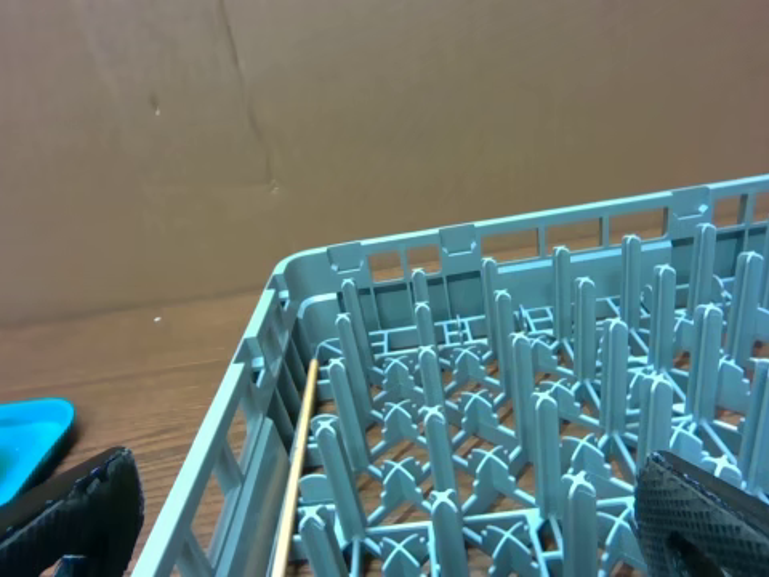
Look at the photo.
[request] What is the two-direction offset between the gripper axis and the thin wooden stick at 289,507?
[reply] left by 5.7 cm; down by 16.7 cm
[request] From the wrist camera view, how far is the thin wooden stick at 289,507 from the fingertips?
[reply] 22.8 cm
